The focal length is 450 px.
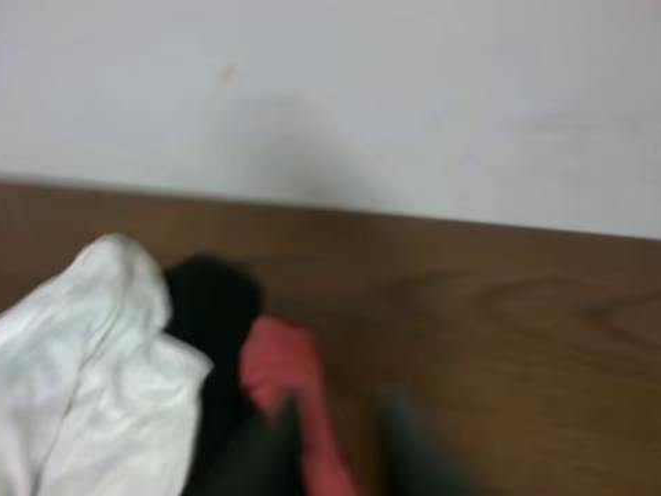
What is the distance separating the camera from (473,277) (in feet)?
1.529

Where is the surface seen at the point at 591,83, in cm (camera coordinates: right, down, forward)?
(20.9, -13.2, 35.1)

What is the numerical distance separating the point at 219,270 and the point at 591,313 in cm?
37.4

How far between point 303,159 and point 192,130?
113 millimetres

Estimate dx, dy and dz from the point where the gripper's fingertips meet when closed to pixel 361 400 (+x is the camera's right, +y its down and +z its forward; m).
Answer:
(0.026, 0.101, 0.299)

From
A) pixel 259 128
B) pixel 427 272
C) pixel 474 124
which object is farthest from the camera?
pixel 427 272

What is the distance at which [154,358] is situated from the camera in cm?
39.0

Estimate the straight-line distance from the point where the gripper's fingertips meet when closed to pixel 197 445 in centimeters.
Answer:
30.8

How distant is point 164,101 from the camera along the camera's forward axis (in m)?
0.419

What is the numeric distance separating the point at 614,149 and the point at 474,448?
0.296 meters

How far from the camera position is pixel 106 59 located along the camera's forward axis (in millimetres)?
388

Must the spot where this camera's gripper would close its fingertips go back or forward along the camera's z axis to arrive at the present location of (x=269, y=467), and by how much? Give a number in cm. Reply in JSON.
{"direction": "back", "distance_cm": 2.3}

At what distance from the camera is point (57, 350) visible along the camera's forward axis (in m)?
0.393

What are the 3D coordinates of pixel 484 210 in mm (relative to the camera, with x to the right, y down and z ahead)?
(170, -42, 490)

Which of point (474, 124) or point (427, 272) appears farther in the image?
point (427, 272)

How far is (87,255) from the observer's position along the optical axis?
0.455 metres

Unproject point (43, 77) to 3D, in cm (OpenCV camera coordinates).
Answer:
(-26.3, -15.6, 41.1)

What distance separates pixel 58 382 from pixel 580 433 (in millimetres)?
447

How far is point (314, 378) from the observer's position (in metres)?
0.397

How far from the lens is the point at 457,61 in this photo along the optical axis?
0.351 meters

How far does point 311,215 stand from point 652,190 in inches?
13.85

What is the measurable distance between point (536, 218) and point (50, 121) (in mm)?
524

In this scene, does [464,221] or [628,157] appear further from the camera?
[464,221]

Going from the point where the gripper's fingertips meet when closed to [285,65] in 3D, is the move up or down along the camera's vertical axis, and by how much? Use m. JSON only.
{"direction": "up", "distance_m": 0.186}

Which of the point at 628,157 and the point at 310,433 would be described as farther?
the point at 628,157

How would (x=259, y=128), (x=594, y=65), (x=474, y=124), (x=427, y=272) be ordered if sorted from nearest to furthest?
(x=594, y=65), (x=474, y=124), (x=259, y=128), (x=427, y=272)

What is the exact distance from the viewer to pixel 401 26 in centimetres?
33.4
